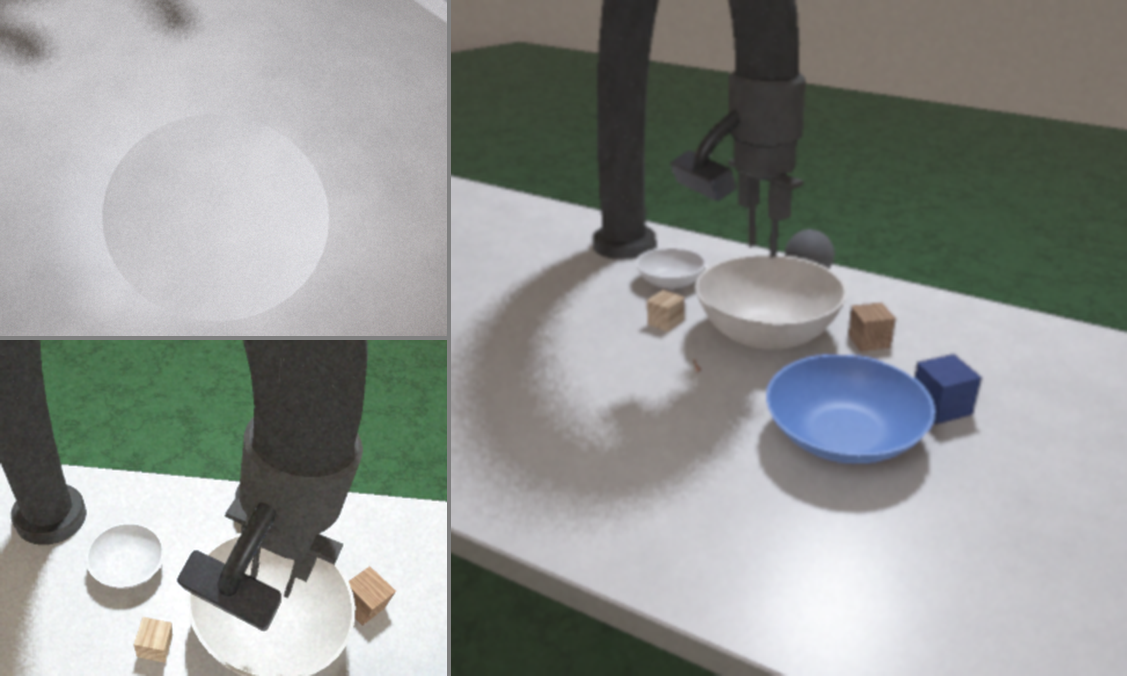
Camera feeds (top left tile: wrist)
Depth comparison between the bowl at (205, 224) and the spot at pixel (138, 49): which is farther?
the bowl at (205, 224)
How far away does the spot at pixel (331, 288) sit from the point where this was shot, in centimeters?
20.7 centimeters
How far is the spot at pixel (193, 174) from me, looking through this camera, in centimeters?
19.7 centimeters
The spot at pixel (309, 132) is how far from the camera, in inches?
7.5 inches
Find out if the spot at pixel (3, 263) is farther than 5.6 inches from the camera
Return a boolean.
true
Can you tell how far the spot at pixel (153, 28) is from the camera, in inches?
6.6 inches
